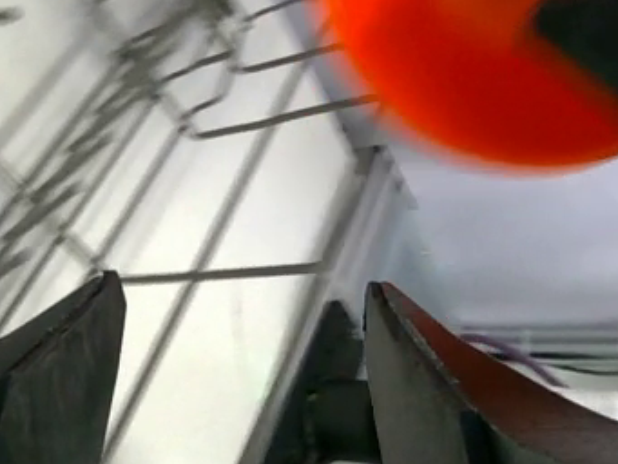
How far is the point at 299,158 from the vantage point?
604 millimetres

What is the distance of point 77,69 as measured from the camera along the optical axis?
0.397 m

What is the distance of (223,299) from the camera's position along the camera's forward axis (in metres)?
0.501

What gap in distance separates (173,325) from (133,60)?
17.0 cm

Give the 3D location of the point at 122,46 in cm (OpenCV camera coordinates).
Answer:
(-11.6, -11.5, 42.9)

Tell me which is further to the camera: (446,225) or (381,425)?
(446,225)

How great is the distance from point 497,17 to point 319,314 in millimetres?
421

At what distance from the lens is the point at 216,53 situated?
0.515 m

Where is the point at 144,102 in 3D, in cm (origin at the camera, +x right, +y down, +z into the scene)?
(-10.5, -8.3, 44.5)

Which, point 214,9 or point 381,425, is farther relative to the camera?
point 214,9

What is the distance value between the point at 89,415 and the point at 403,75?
12.5cm

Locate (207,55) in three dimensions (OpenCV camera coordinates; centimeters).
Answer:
(-7.4, -12.8, 50.6)

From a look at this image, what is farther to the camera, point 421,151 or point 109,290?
point 421,151

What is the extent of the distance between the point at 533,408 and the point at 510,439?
0.046 ft

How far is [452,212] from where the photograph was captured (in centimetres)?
77.8

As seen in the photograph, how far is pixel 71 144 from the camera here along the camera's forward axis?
391 mm

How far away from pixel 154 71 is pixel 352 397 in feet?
0.914

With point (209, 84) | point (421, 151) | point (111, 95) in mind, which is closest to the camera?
point (111, 95)

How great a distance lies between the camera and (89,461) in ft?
0.408

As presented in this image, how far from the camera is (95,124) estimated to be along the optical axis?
0.408 meters

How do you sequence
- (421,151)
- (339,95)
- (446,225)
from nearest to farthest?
(339,95) → (421,151) → (446,225)

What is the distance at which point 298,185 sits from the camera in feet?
1.960

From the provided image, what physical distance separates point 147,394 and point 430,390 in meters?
0.365
